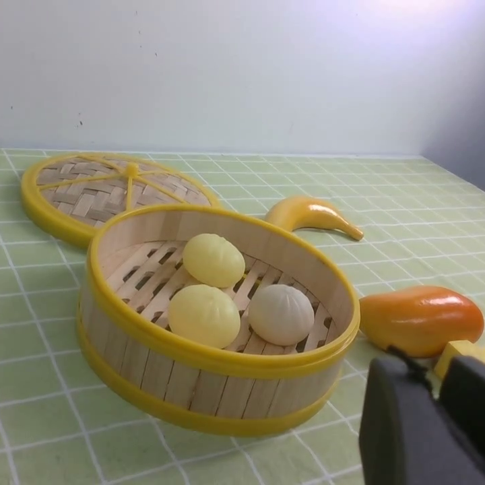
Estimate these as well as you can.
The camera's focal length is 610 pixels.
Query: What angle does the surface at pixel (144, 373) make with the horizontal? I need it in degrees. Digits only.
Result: 88
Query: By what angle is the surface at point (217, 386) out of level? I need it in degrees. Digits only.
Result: 89
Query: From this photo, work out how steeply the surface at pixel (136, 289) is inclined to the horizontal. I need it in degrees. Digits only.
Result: 5
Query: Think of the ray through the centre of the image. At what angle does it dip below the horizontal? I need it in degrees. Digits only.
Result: 26
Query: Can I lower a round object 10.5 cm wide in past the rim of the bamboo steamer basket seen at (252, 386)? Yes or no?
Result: Yes
